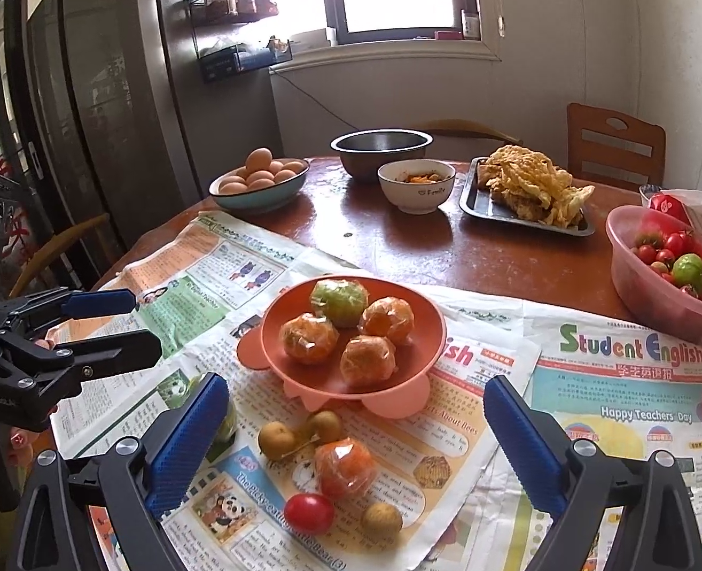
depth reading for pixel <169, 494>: 6.1 cm
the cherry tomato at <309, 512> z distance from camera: 15.5 cm
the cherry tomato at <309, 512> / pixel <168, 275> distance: 38.3 cm
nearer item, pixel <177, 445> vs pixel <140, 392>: pixel <177, 445>
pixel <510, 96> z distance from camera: 98.5 cm
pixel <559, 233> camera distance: 39.5 cm
